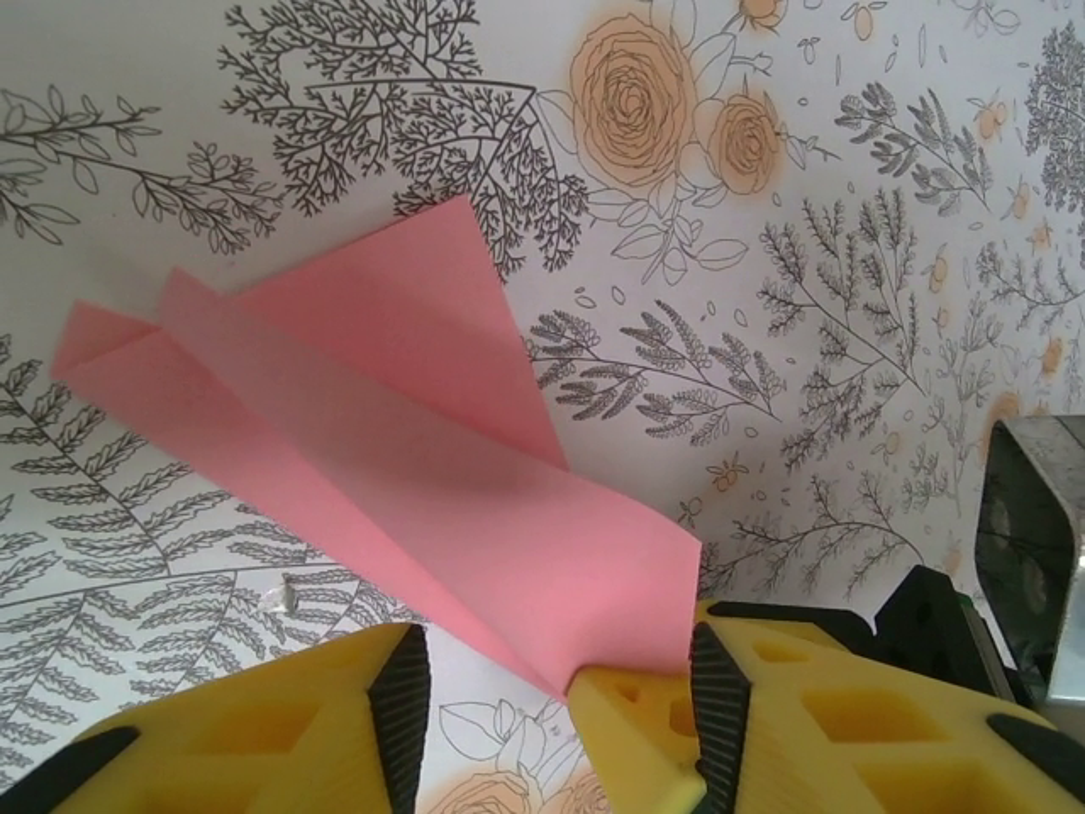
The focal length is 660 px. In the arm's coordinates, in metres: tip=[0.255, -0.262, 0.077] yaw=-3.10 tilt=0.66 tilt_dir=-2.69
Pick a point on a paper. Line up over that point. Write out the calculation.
Paper: pixel (389, 443)
Where the gripper would land: (397, 526)
Gap right in the image: about 0.000 m
Gap up in the image: about 0.018 m
Image right, in the arm's axes = (cos(yaw), sin(yaw)) = (cos(-3.10), sin(-3.10)) = (-0.999, -0.042)
Image up, in the arm's axes = (-sin(yaw), cos(yaw)) = (0.042, -0.999)
Move = gap right * image right + gap up * image up = 0.000 * (-0.999, -0.042) + 0.018 * (0.042, -0.999) = (0.001, -0.018) m
New position = tip + move = (0.255, -0.262) + (0.001, -0.018) = (0.256, -0.280) m
Distance to move = sqrt(0.001^2 + (-0.018)^2) = 0.018 m
Lined up already (within 0.02 m)? 0.018 < 0.02, so yes
